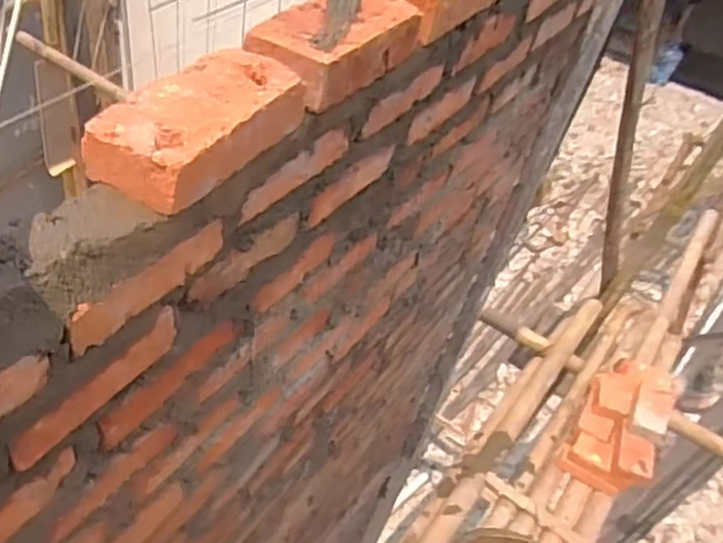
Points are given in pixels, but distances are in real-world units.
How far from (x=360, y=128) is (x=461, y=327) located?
1000 mm

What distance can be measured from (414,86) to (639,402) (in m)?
1.333

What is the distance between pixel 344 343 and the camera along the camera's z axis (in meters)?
0.930

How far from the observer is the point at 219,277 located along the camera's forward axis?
1.790 ft

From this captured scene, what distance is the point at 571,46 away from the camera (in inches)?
45.67

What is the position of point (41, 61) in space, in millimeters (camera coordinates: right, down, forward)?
(-1228, -796, 2604)

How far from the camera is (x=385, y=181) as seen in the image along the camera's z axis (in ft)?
2.522

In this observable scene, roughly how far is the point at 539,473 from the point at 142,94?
156.5 cm

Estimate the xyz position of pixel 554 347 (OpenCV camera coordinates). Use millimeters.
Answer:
(545, 229, 2120)

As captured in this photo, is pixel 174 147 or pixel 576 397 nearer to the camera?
pixel 174 147

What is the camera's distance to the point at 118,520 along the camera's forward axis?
57.2 centimetres

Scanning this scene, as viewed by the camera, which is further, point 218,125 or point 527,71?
point 527,71

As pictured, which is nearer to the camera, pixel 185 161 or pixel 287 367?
pixel 185 161

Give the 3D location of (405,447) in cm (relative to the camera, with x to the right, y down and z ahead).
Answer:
(10.9, 46.6, 182.6)

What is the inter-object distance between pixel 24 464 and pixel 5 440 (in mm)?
37

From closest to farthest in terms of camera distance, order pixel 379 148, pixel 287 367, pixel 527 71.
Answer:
pixel 379 148
pixel 287 367
pixel 527 71

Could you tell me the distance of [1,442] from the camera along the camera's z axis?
385 millimetres

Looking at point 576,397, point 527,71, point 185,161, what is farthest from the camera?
point 576,397

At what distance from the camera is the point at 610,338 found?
2.171 metres

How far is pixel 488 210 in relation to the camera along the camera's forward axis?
1.268 m

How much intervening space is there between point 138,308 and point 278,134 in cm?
16.7

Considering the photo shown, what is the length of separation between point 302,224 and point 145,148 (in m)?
0.221

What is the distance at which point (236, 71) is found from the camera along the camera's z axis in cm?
51.1
